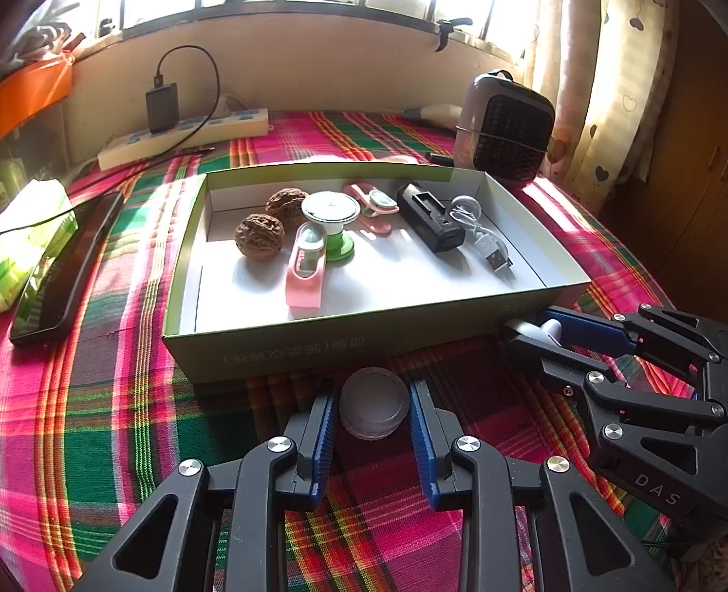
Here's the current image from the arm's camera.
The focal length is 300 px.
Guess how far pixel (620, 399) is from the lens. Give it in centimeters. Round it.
7 centimeters

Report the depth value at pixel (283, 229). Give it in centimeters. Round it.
17 centimeters

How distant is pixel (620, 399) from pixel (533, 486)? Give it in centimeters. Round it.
5 centimeters

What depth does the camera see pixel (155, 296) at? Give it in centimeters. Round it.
15 centimeters

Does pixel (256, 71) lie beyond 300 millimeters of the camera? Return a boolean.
true

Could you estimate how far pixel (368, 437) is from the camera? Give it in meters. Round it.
0.11 meters

